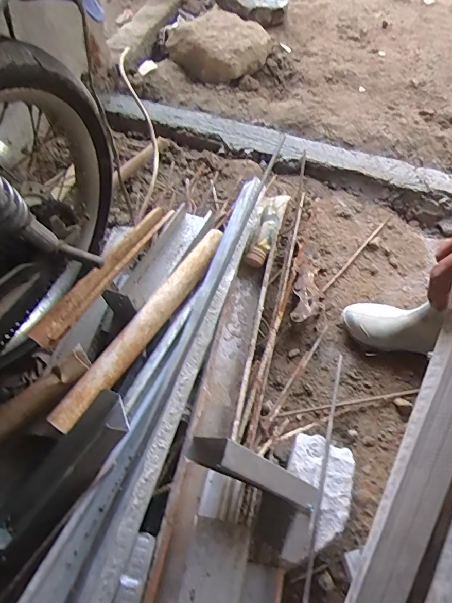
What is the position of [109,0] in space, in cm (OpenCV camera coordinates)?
(-49.8, -128.4, 169.2)

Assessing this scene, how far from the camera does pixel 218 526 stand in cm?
54.6

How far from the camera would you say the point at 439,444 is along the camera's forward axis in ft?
1.137

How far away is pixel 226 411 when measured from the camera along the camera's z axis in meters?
0.674

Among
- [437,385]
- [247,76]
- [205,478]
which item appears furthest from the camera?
[247,76]

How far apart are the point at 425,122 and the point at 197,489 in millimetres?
1348

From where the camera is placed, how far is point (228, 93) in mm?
1363

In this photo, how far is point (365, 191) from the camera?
110.6 cm

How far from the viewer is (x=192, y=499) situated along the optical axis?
1.959 ft

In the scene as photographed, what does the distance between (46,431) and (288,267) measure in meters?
0.606

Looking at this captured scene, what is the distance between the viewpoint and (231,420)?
0.670 metres

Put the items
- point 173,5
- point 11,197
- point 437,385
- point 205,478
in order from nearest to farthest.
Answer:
point 437,385 → point 11,197 → point 205,478 → point 173,5

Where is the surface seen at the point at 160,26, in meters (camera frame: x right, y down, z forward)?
(-0.246, -1.031, 1.486)

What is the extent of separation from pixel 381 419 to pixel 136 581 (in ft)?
1.697

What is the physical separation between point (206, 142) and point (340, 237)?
491 mm

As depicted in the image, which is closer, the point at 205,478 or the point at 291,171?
the point at 205,478

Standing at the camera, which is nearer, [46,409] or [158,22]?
[46,409]

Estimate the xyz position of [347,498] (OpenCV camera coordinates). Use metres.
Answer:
(0.189, 0.307, 0.618)

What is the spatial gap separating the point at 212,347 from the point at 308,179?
25.24 inches

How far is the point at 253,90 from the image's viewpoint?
1.384m

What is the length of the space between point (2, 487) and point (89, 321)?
1.009 ft

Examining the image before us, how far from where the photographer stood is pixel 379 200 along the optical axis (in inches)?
42.78

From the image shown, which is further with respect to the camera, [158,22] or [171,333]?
[158,22]
